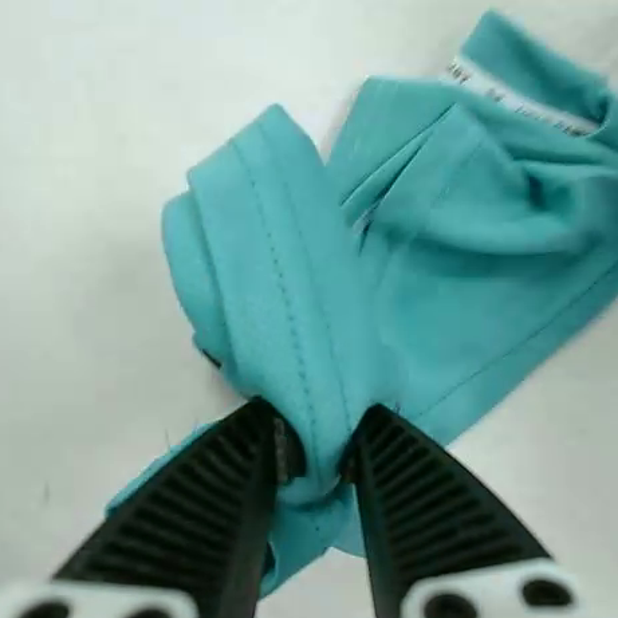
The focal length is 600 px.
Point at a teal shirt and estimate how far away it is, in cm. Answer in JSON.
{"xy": [404, 272], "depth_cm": 23.4}
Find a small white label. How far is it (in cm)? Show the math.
Pixel: (464, 71)
Endpoints: (450, 66), (593, 132)
Span in pixels = sqrt((593 - 450)**2 + (132 - 66)**2) = 157 px
Actual span ~ 6.2 cm
Depth = focal length * actual span / span in pixels = 600 * 6.2 / 157 = 23.7 cm
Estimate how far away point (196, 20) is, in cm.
25.9
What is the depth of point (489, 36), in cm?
23.7
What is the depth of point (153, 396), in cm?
28.2
